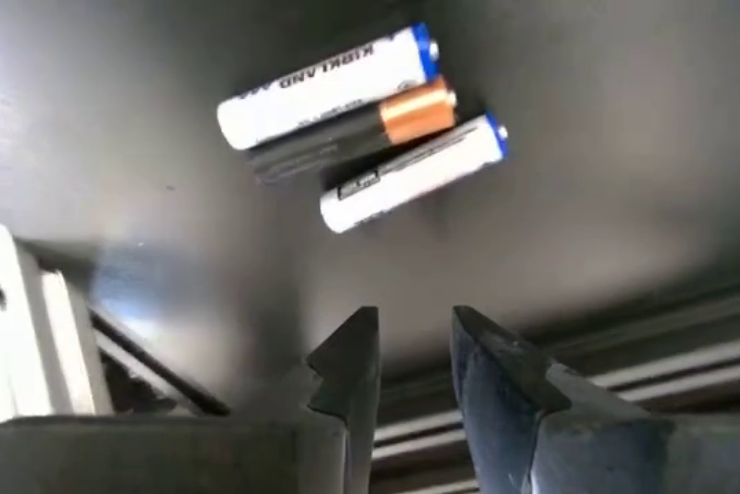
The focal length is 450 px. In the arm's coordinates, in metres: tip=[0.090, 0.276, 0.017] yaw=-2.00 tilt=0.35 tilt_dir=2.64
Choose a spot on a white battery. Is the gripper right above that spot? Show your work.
White battery: at (389, 63)
Spot straight below the gripper: (407, 268)
Gap right in the image ≈ -0.008 m
Gap up in the image ≈ 0.060 m
Image right, in the arm's axes = (cos(yaw), sin(yaw)) = (cos(-2.00), sin(-2.00)) = (-0.416, -0.909)
Image up, in the arm's axes = (-sin(yaw), cos(yaw)) = (0.909, -0.416)
Move = gap right × image right + gap up × image up = -0.008 × (-0.416, -0.909) + 0.060 × (0.909, -0.416) = (0.058, -0.018) m
Target = tip + move = (0.090, 0.276) + (0.058, -0.018) = (0.148, 0.258) m
Distance to move = √(0.058² + (-0.018)²) = 0.061 m
Lined up (within 0.02 m)? 0.061 ≥ 0.02, so no
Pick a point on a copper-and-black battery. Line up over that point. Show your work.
Copper-and-black battery: at (414, 114)
Spot straight below the gripper: (407, 268)
Gap right in the image ≈ -0.002 m
Gap up in the image ≈ 0.051 m
Image right, in the arm's axes = (cos(yaw), sin(yaw)) = (cos(-2.00), sin(-2.00)) = (-0.416, -0.909)
Image up, in the arm's axes = (-sin(yaw), cos(yaw)) = (0.909, -0.416)
Move = gap right × image right + gap up × image up = -0.002 × (-0.416, -0.909) + 0.051 × (0.909, -0.416) = (0.047, -0.019) m
Target = tip + move = (0.090, 0.276) + (0.047, -0.019) = (0.137, 0.257) m
Distance to move = √(0.047² + (-0.019)²) = 0.051 m
Lined up already (within 0.02 m)? 0.051 ≥ 0.02, so no
